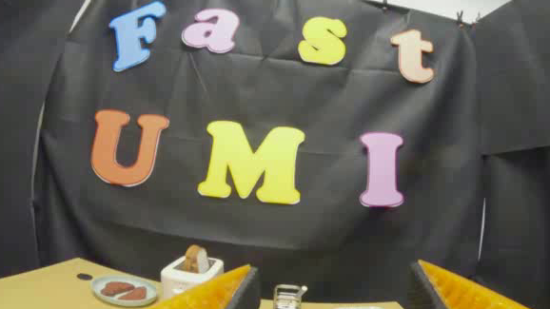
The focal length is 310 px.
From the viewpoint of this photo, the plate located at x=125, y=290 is 75 cm away.
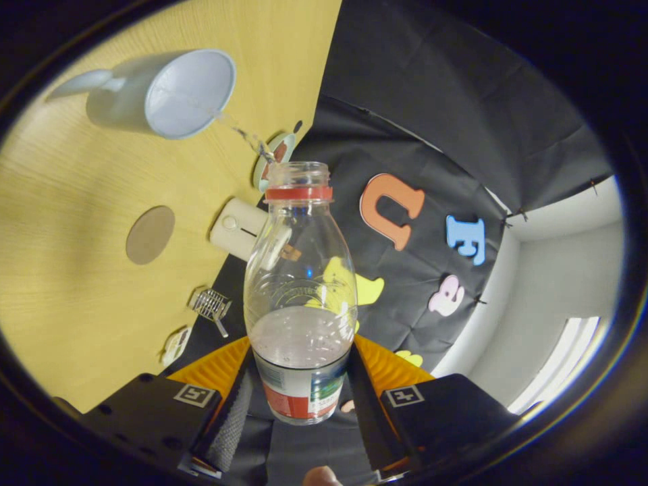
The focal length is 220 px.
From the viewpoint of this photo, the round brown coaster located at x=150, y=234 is 25 cm away.
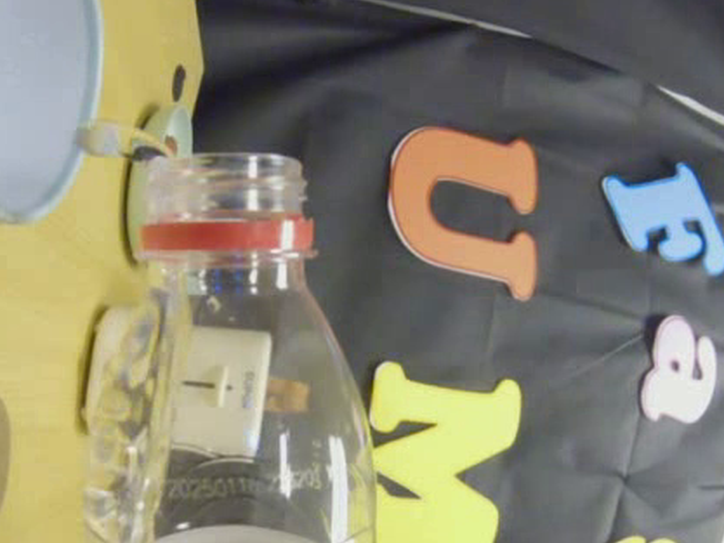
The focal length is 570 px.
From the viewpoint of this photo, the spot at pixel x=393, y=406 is 86 cm away.
